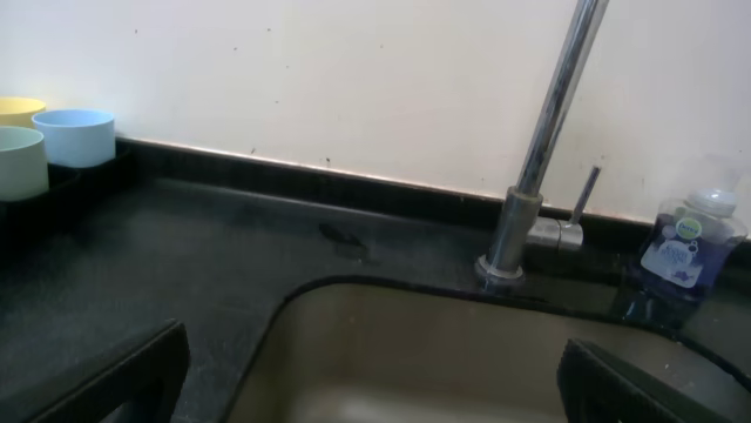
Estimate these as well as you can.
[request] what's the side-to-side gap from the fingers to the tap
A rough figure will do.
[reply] right by 15 cm
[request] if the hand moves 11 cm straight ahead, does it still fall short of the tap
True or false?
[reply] true
